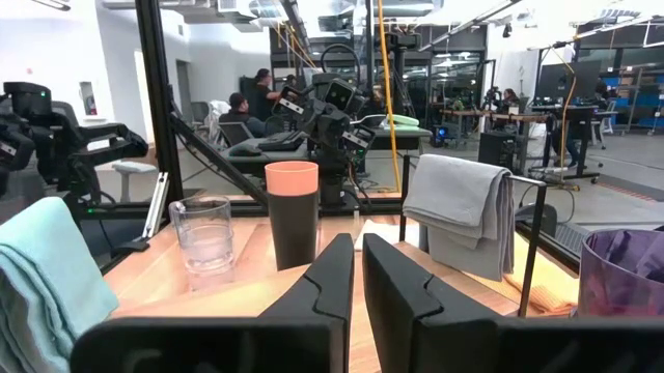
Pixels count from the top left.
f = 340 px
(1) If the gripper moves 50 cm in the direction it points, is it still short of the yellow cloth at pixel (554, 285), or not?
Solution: Nope.
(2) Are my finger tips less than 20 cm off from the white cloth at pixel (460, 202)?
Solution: Nope.
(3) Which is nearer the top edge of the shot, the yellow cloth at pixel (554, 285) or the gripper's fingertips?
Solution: The gripper's fingertips.
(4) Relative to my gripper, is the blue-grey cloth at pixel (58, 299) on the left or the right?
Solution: Left.
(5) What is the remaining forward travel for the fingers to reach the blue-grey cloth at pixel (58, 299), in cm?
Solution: 9.1 cm.
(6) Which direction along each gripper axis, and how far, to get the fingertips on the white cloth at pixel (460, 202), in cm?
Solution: Right 13.3 cm, down 8.9 cm, forward 24.6 cm.
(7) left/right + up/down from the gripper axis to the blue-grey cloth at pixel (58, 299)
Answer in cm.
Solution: Left 19.7 cm, down 9.6 cm.
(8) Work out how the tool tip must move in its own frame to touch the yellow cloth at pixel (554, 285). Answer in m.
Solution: Right 0.261 m, down 0.195 m, forward 0.241 m.
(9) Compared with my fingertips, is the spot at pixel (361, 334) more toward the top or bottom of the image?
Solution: Bottom.
